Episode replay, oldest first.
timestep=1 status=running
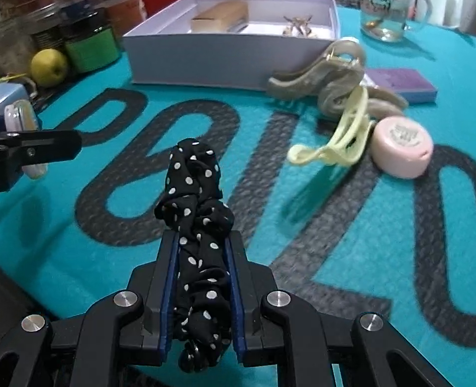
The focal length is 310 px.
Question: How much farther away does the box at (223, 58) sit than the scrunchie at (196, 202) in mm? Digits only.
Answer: 152

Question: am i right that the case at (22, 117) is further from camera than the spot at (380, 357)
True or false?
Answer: True.

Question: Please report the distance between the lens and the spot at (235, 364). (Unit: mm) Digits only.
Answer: 128

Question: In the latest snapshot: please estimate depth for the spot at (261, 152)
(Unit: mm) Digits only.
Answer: 226

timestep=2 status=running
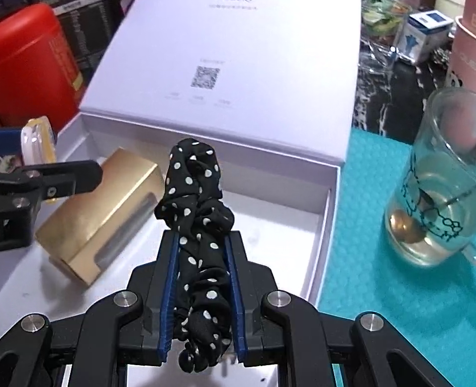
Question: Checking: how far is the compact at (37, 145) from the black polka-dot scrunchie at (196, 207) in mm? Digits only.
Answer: 91

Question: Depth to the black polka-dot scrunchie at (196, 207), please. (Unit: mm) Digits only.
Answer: 115

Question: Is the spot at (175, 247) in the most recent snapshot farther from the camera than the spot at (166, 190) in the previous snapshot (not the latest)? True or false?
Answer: False.

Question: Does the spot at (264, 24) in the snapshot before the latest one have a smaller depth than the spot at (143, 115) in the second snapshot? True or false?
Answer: False.

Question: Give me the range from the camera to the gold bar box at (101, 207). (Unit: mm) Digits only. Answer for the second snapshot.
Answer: 195

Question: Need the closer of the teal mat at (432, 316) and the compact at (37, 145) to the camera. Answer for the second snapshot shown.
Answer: compact

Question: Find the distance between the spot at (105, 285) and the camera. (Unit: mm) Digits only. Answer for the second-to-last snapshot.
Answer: 154

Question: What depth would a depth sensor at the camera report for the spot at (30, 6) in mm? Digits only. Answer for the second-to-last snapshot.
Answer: 289

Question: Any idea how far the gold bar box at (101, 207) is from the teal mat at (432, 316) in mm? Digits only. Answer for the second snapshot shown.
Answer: 250

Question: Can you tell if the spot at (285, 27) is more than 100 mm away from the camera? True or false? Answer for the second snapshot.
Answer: True.

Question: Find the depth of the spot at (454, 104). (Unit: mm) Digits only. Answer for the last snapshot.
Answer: 157

